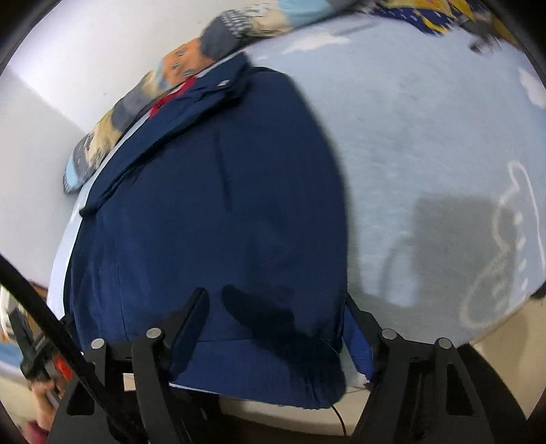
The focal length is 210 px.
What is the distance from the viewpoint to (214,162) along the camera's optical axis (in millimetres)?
185

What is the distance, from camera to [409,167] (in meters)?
0.106

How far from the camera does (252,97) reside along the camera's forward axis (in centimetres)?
20.3

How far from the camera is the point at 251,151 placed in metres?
0.169

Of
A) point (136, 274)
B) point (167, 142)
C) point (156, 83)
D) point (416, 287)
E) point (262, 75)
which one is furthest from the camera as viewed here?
point (156, 83)

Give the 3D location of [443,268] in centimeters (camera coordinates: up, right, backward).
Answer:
(-1.7, 9.0, -7.9)

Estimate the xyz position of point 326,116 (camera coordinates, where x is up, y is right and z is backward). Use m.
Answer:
(0.103, 0.049, -0.155)

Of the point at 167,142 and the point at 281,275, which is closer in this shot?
the point at 281,275

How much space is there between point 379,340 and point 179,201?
0.631ft

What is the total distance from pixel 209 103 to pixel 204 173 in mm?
126

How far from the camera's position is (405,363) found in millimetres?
50

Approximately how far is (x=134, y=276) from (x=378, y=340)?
22.3 centimetres

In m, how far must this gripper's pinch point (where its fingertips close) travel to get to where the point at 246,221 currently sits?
0.052

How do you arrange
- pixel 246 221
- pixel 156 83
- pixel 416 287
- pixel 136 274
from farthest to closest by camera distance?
pixel 156 83 → pixel 136 274 → pixel 246 221 → pixel 416 287

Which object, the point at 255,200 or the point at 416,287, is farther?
the point at 255,200

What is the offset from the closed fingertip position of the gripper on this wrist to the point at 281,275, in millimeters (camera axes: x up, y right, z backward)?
(13, 6, 9)

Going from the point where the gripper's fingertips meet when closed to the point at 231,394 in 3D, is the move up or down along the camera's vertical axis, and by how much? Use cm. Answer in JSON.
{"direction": "down", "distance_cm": 6.6}

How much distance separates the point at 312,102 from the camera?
171 millimetres

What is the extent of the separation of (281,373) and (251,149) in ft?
0.553

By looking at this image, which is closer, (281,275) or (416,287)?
(416,287)

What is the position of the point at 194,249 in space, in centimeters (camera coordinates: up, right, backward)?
(-1.2, -6.0, -16.0)

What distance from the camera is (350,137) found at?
0.443ft

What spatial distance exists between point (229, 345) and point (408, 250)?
11.9 centimetres

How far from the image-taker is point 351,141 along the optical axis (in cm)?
13.3

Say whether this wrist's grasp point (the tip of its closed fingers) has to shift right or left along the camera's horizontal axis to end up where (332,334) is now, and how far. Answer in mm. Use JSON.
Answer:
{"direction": "right", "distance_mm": 32}

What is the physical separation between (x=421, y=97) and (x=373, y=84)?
0.052m

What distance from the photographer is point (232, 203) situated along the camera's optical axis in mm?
157
